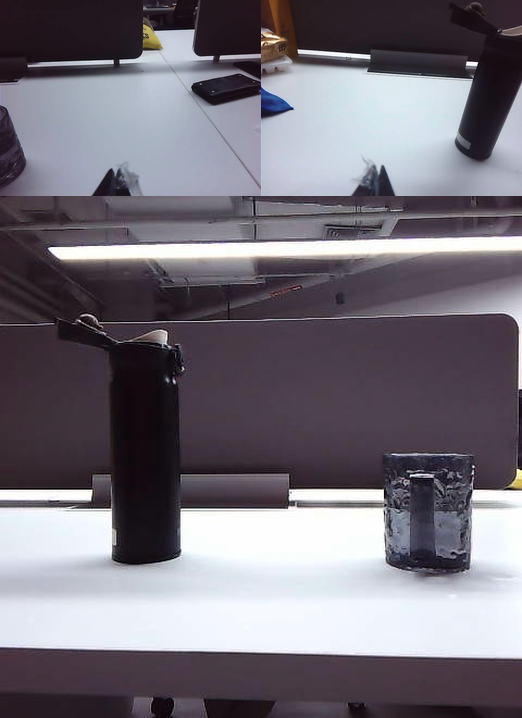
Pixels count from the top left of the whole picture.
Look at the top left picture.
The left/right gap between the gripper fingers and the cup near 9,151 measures 16.4 cm left.
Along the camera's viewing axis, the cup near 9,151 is 25.6 cm out.
